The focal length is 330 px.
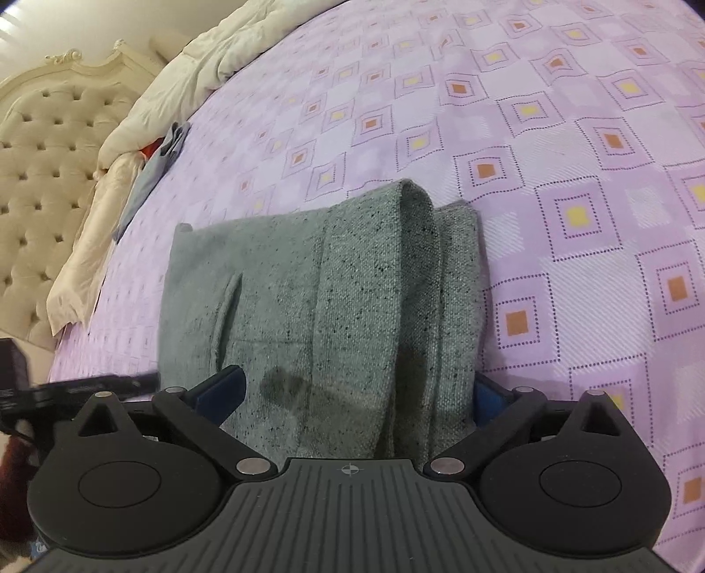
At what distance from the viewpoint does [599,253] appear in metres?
0.12

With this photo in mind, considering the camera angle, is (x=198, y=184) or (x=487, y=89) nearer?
(x=487, y=89)

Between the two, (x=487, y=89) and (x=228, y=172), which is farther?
(x=228, y=172)

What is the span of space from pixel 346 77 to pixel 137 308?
44.2 cm

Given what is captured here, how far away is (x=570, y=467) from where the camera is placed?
4.9 centimetres

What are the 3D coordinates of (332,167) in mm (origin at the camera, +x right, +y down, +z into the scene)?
(-16, -113, 271)

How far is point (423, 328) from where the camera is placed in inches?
5.15

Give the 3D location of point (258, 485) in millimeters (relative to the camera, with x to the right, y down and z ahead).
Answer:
(-17, 35, 52)

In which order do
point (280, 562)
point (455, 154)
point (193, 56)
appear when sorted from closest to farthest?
1. point (280, 562)
2. point (455, 154)
3. point (193, 56)

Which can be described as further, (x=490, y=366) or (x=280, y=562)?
(x=490, y=366)

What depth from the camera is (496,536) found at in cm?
3.8

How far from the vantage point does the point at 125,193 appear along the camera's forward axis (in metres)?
0.86

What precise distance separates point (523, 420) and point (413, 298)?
0.225 feet

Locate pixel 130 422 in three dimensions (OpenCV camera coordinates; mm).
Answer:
(-55, 31, 64)

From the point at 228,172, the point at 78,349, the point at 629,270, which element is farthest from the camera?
the point at 78,349

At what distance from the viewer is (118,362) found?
1.391 feet

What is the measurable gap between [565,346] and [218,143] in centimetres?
56.1

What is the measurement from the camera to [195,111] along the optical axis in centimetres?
81.4

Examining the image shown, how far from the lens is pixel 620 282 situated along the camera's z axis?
0.364ft

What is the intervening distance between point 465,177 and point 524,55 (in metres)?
0.14

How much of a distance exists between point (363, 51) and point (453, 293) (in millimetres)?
362

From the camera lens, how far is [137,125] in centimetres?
82.0

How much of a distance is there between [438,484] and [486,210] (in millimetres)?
150
